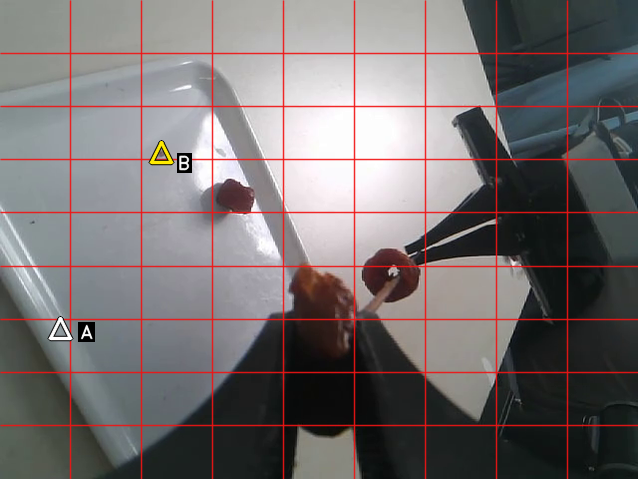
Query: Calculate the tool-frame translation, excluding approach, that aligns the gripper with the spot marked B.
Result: left 101mm, up 1mm
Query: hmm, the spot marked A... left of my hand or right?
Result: left
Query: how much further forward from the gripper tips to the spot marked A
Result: 110mm
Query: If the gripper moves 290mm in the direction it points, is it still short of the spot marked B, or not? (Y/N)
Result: N
